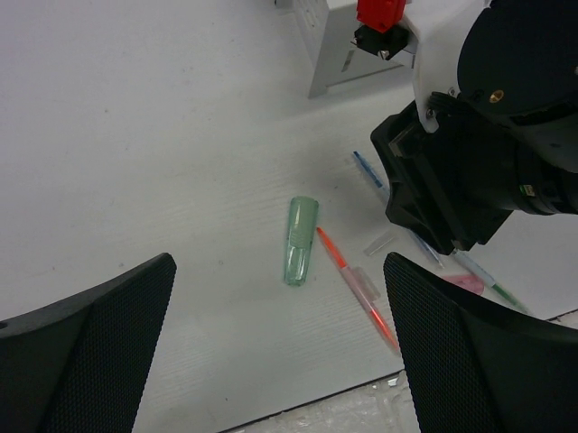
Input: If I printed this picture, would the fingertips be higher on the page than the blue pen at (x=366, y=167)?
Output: No.
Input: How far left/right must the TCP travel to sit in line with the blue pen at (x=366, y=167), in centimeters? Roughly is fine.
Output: 8 cm to the right to line up with the blue pen at (x=366, y=167).
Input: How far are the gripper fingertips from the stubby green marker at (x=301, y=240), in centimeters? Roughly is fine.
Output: I estimate 18 cm.
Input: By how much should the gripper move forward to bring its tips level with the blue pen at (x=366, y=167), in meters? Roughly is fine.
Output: About 0.19 m, forward only.
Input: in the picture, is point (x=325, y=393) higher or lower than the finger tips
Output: In the picture, point (x=325, y=393) appears lower than the finger tips.
